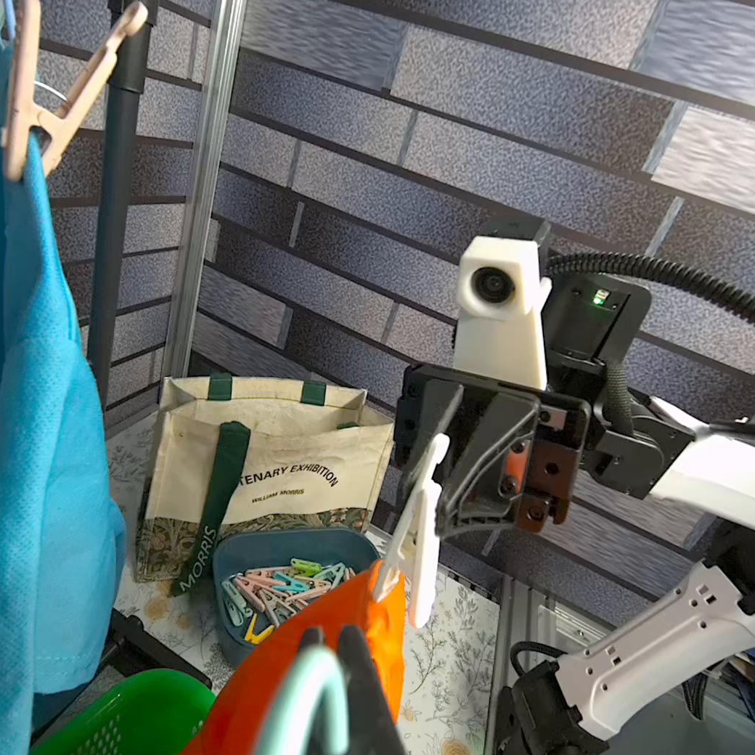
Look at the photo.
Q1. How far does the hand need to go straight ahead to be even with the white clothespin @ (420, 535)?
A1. Roughly 84 millimeters

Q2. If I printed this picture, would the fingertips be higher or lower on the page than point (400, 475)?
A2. Lower

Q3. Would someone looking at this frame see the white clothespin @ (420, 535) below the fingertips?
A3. No

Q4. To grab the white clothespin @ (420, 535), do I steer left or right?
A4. Right

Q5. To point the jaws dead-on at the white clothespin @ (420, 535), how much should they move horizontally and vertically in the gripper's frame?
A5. 38 millimeters to the right / 55 millimeters down

